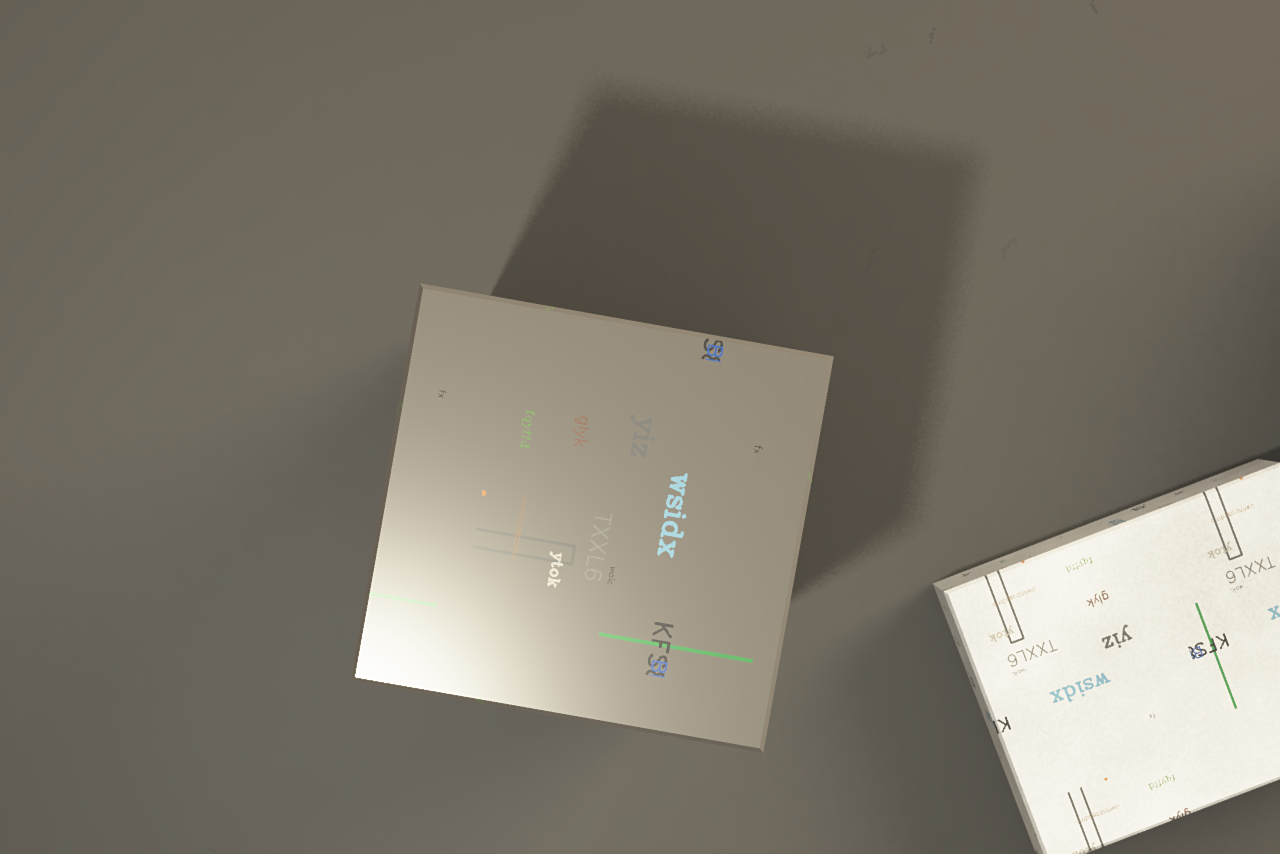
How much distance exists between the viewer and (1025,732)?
2.278 feet

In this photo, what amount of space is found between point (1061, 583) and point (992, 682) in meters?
0.028

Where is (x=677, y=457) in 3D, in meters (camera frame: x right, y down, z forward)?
(0.006, 0.005, 0.510)

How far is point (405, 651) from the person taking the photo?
51.0cm

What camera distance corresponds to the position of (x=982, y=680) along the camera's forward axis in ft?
2.278

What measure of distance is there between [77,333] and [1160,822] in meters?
0.285

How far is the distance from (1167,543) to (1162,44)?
0.123m

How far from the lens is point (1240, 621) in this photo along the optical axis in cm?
69.4

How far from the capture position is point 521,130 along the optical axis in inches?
28.29

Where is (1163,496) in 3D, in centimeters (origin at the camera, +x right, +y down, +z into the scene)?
(12.7, 1.7, 71.7)

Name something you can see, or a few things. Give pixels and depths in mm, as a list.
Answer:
- box (591,518): 510 mm

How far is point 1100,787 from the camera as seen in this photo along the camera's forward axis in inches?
27.35

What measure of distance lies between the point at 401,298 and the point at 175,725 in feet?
0.387

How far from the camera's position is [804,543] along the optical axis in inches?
28.37

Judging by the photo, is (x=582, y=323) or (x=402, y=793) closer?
(x=582, y=323)

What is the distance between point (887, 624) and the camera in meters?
0.721

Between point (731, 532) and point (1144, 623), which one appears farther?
point (1144, 623)

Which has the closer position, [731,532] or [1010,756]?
[731,532]
